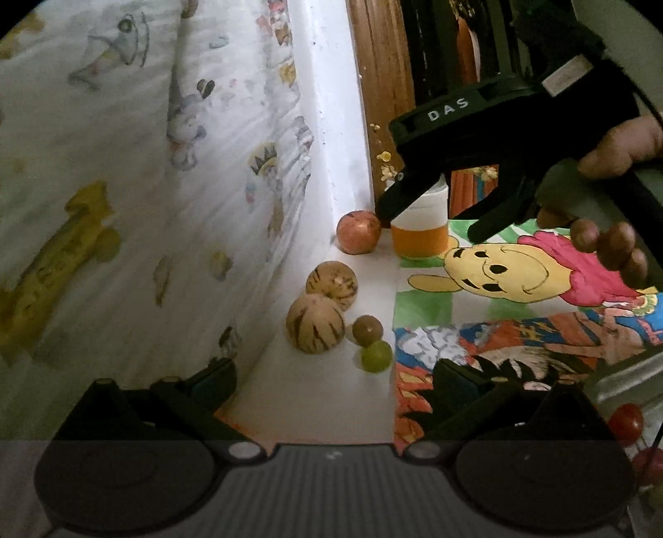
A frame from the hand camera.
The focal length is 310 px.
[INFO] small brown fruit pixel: [367, 330]
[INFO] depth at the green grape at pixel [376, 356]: 23.8 cm
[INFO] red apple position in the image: [359, 238]
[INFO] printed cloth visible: yes
